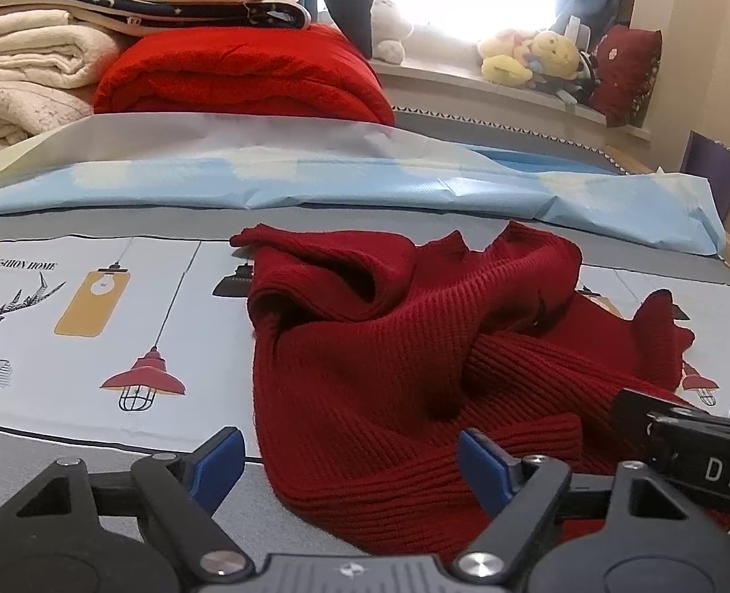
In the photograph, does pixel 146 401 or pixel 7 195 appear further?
pixel 7 195

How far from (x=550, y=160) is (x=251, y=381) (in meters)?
0.92

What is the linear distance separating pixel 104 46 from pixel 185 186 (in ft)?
1.36

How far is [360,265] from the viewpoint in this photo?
42.0cm

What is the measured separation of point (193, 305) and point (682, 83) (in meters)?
1.59

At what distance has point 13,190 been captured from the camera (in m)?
0.58

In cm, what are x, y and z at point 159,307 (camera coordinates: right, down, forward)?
(-21.8, 0.9, 43.0)

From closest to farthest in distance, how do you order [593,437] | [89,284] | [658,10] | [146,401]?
[593,437] → [146,401] → [89,284] → [658,10]

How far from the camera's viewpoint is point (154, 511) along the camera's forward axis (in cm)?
6.9

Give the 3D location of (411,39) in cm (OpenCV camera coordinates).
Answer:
(15.7, -87.2, 129.7)

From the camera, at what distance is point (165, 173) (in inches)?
26.02

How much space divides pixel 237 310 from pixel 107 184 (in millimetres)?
399

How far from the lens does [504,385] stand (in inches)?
12.03

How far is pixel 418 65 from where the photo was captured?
1.22 meters

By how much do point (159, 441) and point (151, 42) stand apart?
2.437ft

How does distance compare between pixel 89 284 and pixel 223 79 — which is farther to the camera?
pixel 223 79

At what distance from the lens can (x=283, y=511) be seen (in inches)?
10.77

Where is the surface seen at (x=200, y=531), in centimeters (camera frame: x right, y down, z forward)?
(-2.8, 4.0, 6.4)

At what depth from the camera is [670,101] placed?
1123 mm

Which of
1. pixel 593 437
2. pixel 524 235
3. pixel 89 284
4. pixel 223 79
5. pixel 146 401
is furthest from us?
pixel 223 79

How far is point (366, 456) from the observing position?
29.2 centimetres

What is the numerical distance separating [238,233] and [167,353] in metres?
0.24

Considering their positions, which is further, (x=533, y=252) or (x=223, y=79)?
(x=223, y=79)
